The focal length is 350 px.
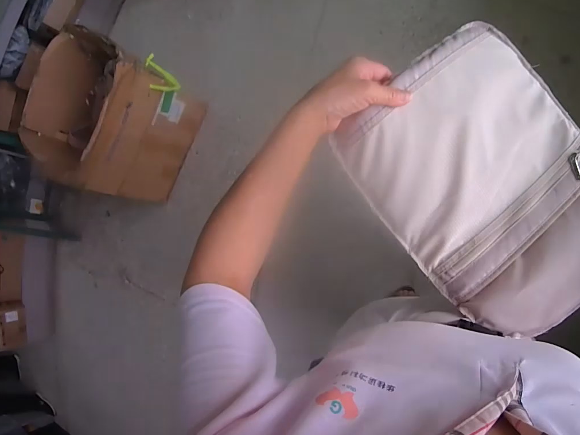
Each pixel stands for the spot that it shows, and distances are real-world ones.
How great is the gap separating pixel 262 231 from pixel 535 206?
1.035 ft

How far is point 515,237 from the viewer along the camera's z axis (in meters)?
0.35

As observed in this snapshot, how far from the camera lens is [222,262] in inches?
12.92

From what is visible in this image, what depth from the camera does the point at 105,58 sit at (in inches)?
53.48

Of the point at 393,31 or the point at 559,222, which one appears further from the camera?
the point at 393,31

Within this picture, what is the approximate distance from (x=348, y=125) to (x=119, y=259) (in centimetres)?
173.8

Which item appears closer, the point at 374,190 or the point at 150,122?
the point at 374,190

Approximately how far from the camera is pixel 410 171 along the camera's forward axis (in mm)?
357

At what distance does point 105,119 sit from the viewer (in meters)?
1.03

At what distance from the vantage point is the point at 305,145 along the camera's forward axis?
32.8 cm

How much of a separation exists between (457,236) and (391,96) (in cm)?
17.9

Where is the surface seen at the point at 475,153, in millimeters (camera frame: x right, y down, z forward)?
(203, -68, 346)

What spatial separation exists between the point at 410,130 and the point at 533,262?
0.707 feet

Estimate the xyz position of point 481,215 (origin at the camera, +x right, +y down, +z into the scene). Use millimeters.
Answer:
(219, 2, 365)

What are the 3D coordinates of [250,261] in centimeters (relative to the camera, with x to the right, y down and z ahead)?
(-3.9, 4.3, 34.2)

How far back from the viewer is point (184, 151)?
1.52 meters

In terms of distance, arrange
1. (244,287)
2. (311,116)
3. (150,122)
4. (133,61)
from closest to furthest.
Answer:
1. (311,116)
2. (244,287)
3. (133,61)
4. (150,122)

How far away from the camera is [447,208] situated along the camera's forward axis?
1.205ft

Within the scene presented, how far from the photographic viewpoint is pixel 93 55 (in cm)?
135.5

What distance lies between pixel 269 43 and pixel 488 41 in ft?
4.39

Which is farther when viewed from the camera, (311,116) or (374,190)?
(374,190)

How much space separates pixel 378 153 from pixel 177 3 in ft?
6.42

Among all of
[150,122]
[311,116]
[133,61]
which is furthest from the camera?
[150,122]
